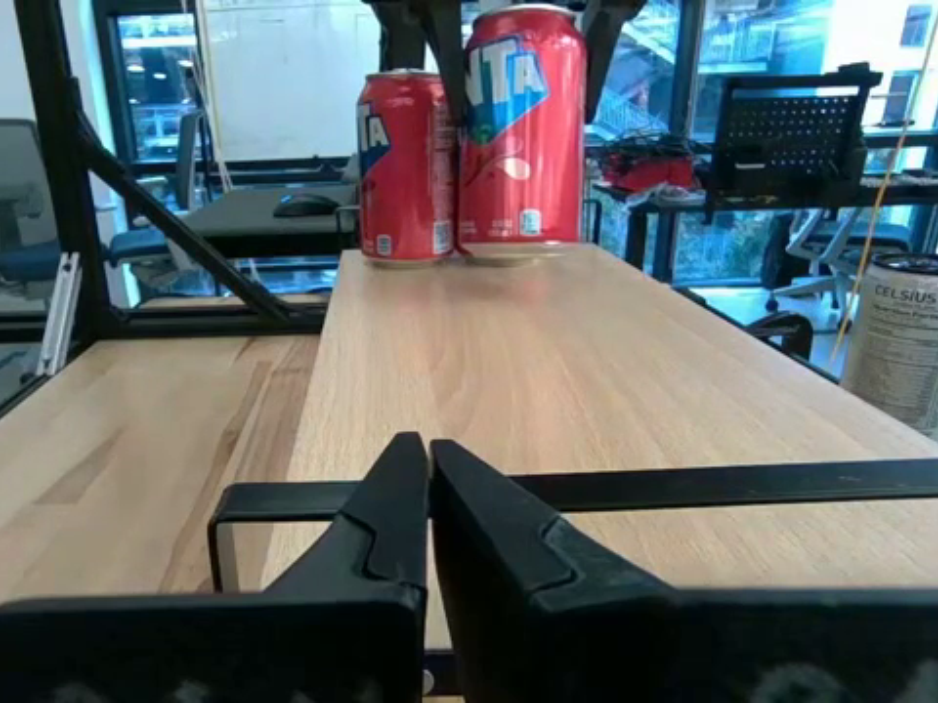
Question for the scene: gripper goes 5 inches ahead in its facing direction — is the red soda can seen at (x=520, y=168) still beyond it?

Yes.

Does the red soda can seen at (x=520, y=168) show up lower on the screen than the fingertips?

No.

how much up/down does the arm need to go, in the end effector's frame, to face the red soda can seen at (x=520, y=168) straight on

1.2 inches up.

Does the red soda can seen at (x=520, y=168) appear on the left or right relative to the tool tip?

Right.

